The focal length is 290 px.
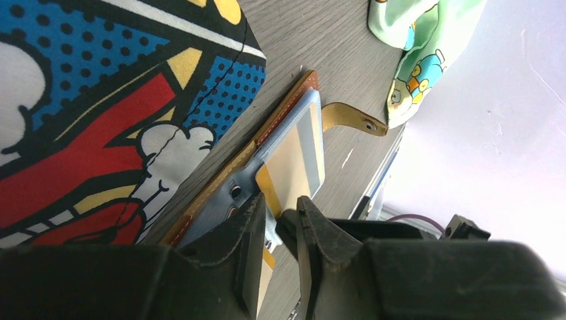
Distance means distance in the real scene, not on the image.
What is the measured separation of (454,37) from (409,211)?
20.38 inches

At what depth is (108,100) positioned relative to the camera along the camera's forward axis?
6.8 centimetres

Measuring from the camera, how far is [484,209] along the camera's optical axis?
0.62 meters

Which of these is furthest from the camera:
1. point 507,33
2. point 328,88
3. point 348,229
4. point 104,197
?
point 507,33

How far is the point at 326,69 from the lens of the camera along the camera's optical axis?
18.3 cm

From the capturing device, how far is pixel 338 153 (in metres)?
0.27

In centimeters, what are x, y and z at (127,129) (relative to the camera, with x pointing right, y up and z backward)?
(-4.0, 0.9, -7.4)

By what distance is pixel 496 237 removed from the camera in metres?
0.64

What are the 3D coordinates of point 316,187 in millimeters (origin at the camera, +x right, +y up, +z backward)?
(24, -19, -212)

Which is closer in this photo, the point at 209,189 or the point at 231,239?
the point at 231,239

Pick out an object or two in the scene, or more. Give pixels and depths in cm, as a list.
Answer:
- yellow card [297,157]: 16.4 cm

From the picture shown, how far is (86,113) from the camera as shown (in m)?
0.07

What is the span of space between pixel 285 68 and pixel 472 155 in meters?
0.56

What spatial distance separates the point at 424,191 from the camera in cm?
68.0

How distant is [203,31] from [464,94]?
1.809 ft

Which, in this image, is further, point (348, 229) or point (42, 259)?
point (348, 229)

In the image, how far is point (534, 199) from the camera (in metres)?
0.54
